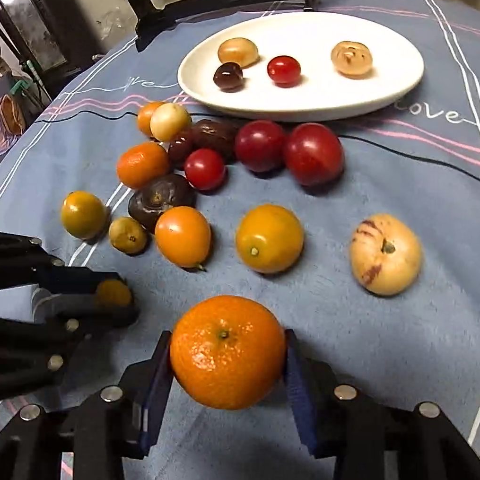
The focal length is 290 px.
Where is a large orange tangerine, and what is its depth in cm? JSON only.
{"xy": [228, 353], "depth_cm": 9.3}
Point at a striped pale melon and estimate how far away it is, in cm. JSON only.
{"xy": [385, 255], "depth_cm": 12.7}
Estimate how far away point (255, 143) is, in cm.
18.3
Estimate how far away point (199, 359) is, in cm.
9.6
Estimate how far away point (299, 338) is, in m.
0.146
